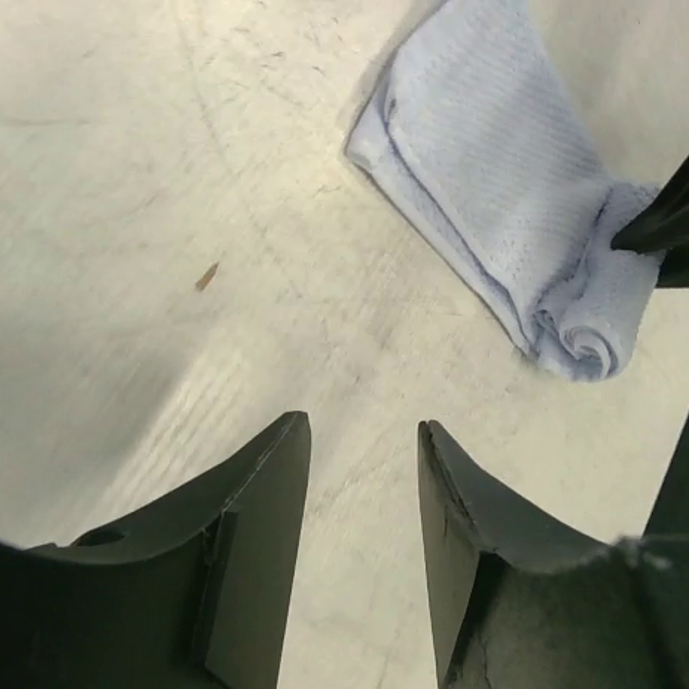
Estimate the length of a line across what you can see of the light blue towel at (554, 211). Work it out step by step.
True size ≈ 17.5 cm
Endpoints: (404, 42), (643, 310)
Apparent size = √((643 − 404)² + (310 − 42)²) = 359 px
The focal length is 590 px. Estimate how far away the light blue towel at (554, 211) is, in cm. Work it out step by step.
Depth = focal length × true size ÷ apparent size = 590 × 17.5 ÷ 359 = 28.8 cm
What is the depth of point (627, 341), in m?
0.29
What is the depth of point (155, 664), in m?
0.06
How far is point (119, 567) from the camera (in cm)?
4.7
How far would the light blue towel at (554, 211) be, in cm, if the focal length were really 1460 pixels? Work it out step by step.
Depth = focal length × true size ÷ apparent size = 1460 × 17.5 ÷ 359 = 71.2 cm
